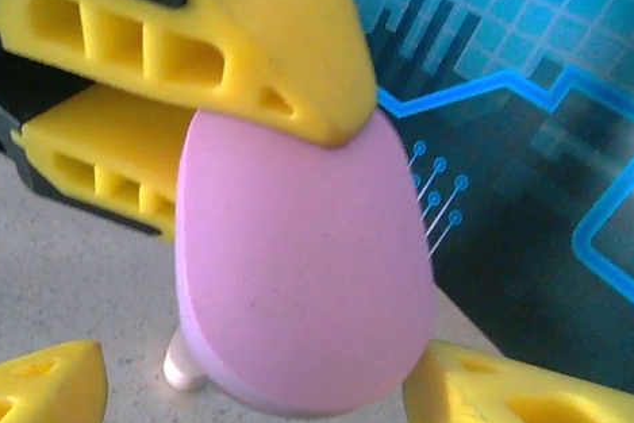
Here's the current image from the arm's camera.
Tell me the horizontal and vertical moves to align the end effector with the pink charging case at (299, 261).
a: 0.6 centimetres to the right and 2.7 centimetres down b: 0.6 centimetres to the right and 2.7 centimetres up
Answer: b
